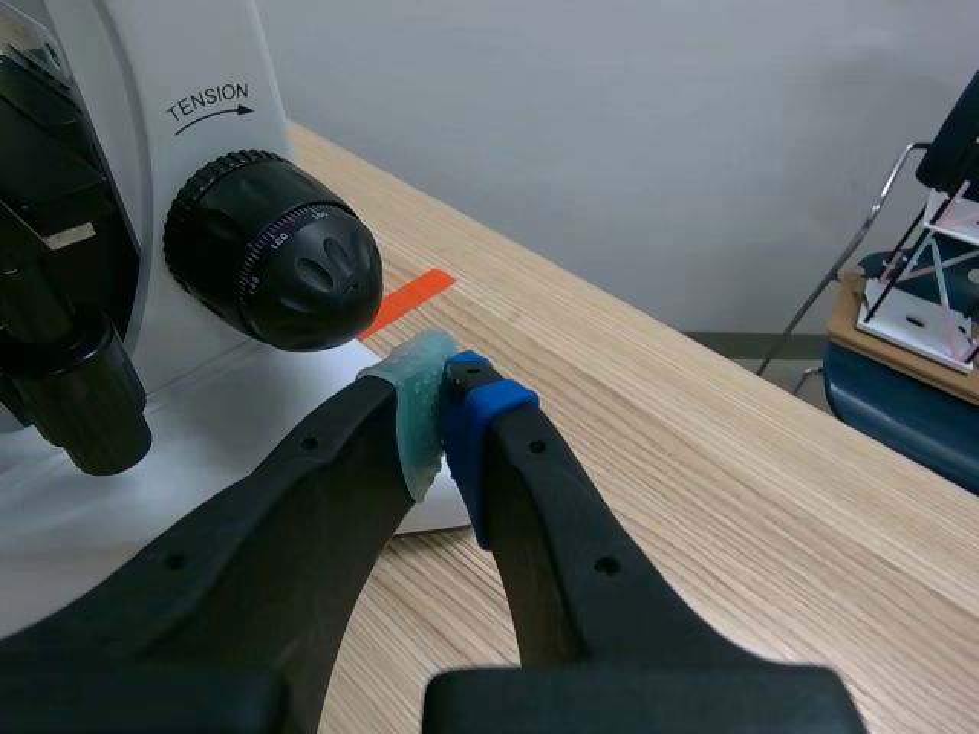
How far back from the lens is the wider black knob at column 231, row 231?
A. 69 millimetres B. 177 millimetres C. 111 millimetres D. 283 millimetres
B
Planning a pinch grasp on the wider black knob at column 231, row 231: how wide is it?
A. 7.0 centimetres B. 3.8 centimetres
A
